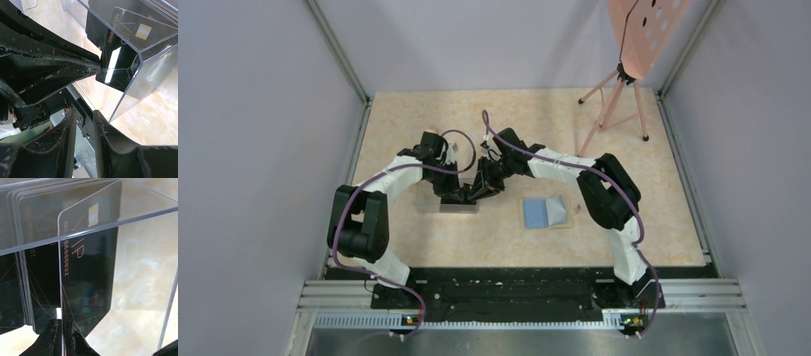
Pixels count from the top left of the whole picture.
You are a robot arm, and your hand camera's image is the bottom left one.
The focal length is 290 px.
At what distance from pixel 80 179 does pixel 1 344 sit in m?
0.12

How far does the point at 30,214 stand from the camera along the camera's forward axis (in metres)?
0.15

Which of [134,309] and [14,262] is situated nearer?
[14,262]

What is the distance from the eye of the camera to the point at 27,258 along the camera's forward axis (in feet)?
0.50

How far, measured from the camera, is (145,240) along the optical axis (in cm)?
20.5

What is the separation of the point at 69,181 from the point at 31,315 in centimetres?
7.8

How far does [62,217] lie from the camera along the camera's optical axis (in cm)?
15.7

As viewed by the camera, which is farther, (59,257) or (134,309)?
(134,309)

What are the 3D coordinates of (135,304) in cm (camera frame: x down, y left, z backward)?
(3.0, -3.7, -23.6)

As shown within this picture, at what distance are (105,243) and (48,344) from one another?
0.279ft

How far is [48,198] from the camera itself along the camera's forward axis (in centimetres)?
15.4

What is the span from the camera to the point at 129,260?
20.7 cm

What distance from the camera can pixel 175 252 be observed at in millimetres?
224

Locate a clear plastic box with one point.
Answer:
(149, 264)

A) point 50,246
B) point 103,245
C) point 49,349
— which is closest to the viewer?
point 49,349

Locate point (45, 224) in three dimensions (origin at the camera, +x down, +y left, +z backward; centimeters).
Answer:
(-2.3, 2.4, -15.8)

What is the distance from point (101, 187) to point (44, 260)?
2.02 inches

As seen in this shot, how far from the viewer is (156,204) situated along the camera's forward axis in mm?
191
